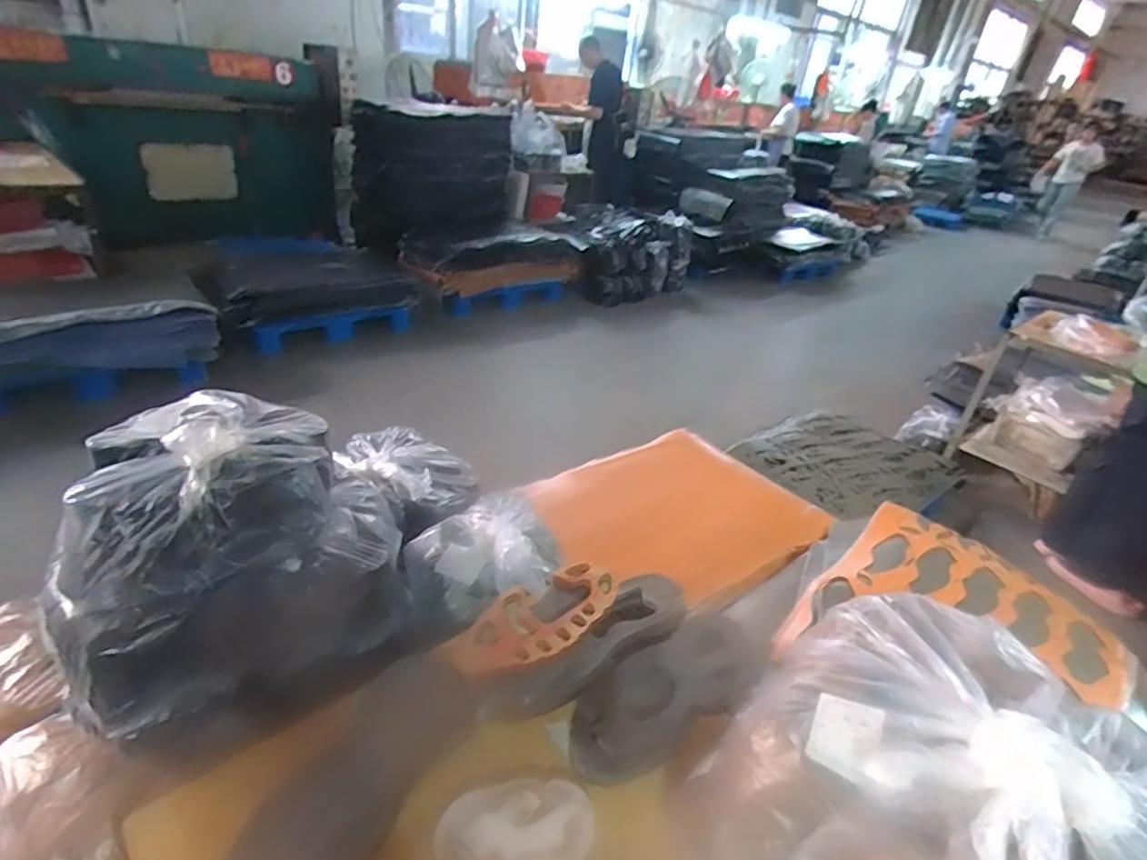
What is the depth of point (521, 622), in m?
0.73
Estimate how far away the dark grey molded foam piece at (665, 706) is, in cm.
73.8
